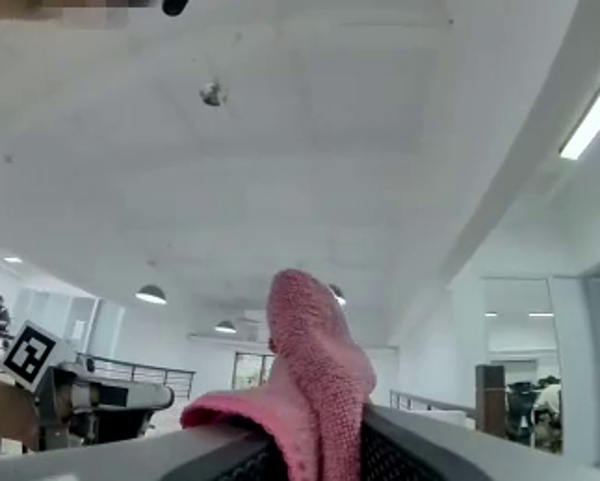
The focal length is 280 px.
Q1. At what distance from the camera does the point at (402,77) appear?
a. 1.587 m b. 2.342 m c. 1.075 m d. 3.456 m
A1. b.

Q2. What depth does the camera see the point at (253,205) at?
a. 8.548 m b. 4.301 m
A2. b.

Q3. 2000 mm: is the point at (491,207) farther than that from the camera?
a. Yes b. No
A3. b.

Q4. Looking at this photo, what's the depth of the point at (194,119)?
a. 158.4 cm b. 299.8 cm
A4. b.

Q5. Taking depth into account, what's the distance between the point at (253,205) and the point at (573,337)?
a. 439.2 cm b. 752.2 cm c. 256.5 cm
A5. a.

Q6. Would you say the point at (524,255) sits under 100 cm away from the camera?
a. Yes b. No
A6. b.

